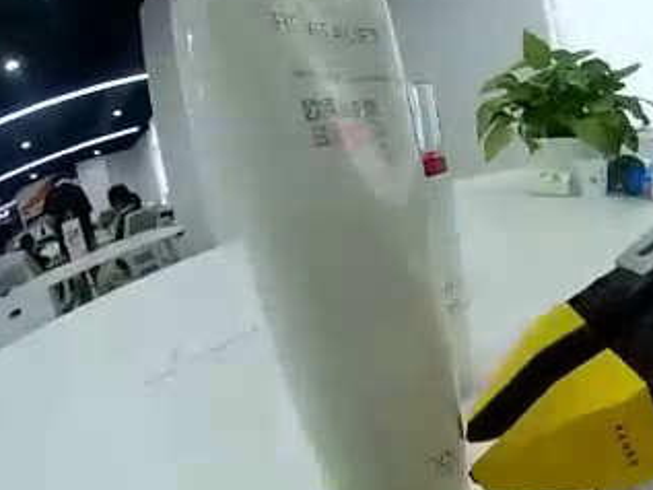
Question: camera to the point at (625, 182) distance pls
A rough figure will do.
Answer: 756 mm

Question: I'd like the distance from the camera to the smooth white table at (128, 476). A rough figure will do.
Answer: 211 mm

Question: Given 38 mm, is the Revitalift tube at (324, 250) nearer the camera than that? Yes or no?
Answer: No

Question: How far from the camera would you say the potted plant at (561, 101) is? A rough figure will do.
Answer: 786 mm

Question: From where this photo was taken, how far away is the point at (264, 443)? A rough figure will do.
Answer: 218 mm

Question: I want to know how far the point at (419, 336) is from the camera. A rough figure will do.
Answer: 80 mm

